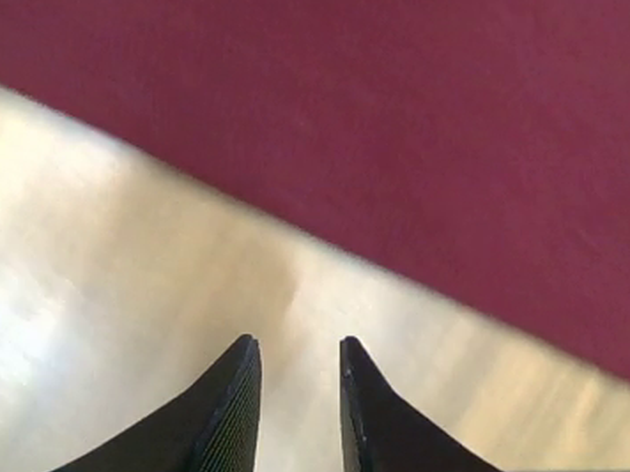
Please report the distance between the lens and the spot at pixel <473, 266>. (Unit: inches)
7.5 in
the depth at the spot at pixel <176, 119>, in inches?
6.7 in
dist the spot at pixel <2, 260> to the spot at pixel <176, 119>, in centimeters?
5.4 cm
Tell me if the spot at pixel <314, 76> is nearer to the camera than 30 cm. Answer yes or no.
yes
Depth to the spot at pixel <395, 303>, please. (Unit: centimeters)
18.9 cm
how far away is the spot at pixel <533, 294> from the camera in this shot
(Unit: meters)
0.196 m
